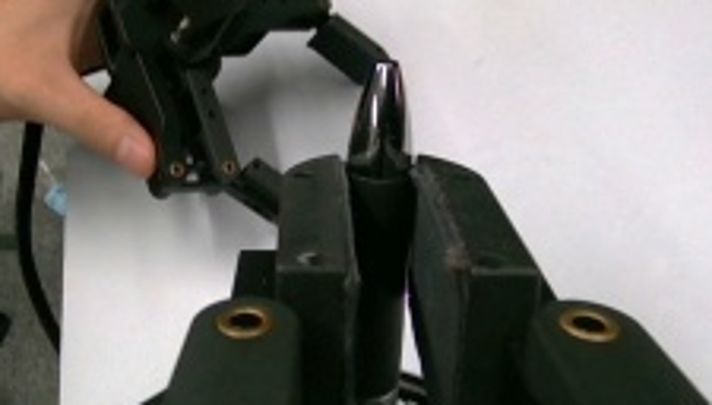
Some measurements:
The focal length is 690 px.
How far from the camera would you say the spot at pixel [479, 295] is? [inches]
2.9

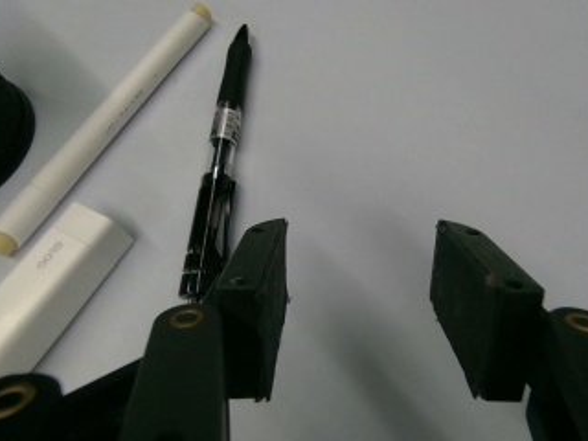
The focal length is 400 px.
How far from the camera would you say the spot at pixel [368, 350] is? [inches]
5.3

